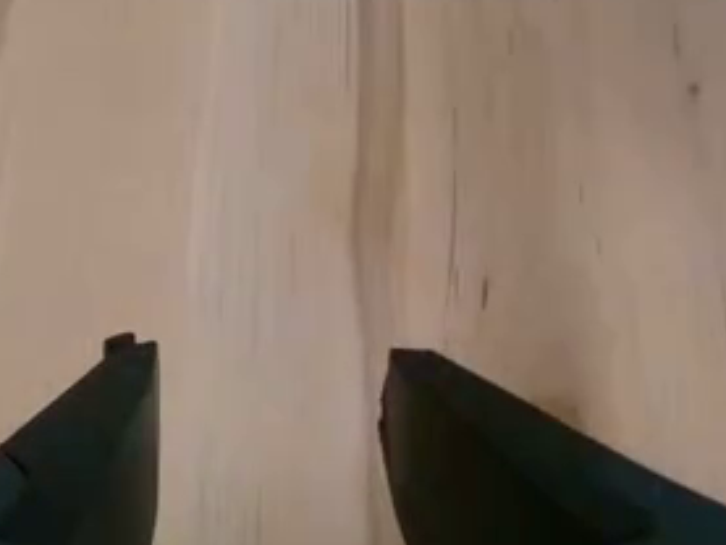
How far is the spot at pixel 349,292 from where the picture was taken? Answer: As far as I can tell, the spot at pixel 349,292 is 165 mm from the camera.
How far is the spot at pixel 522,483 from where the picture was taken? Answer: As far as I can tell, the spot at pixel 522,483 is 72 mm from the camera.
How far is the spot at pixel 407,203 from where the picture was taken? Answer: As far as I can tell, the spot at pixel 407,203 is 173 mm from the camera.
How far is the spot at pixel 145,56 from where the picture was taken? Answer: As far as I can tell, the spot at pixel 145,56 is 185 mm from the camera.
